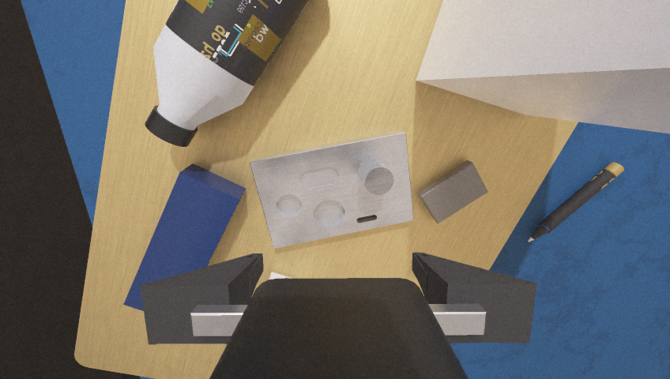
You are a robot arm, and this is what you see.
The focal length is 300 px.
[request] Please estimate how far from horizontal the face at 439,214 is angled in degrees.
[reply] 0
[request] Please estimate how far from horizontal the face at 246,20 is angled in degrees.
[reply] 23
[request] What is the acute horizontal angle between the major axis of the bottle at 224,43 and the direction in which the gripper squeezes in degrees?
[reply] 52
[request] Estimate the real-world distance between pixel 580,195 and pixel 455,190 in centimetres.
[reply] 12.8
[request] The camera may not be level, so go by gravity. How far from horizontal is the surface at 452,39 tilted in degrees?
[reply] 90
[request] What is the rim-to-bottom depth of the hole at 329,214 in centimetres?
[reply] 0.9
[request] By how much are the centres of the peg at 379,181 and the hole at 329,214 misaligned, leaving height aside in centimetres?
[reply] 5.3
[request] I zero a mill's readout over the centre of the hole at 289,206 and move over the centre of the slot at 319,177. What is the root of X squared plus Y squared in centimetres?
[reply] 3.6
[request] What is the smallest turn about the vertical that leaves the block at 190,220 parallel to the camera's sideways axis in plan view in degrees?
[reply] 61
